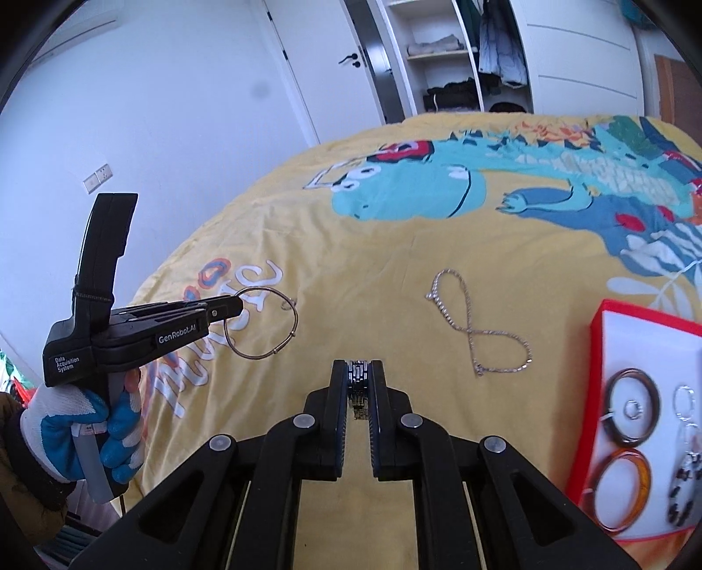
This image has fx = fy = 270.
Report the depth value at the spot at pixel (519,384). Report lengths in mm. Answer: 193 millimetres
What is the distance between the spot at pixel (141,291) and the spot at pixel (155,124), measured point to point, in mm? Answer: 1175 millimetres
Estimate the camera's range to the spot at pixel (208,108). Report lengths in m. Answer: 1.240 metres
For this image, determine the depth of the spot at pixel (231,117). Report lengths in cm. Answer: 142.3 centimetres
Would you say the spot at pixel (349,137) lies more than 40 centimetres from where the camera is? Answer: Yes
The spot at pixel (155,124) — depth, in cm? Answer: 96.7 centimetres
